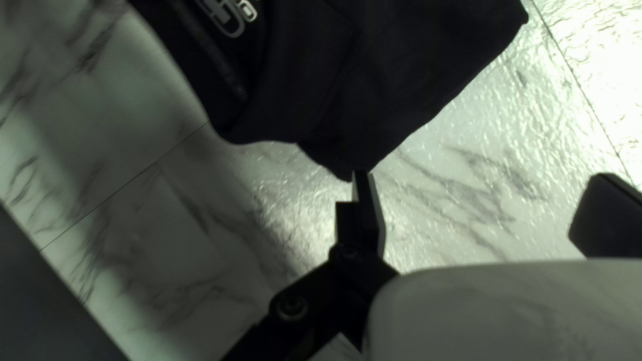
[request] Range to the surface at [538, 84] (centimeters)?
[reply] 25.3
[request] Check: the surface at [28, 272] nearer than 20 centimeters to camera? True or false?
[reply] false
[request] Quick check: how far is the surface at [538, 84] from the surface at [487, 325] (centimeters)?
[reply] 24.6
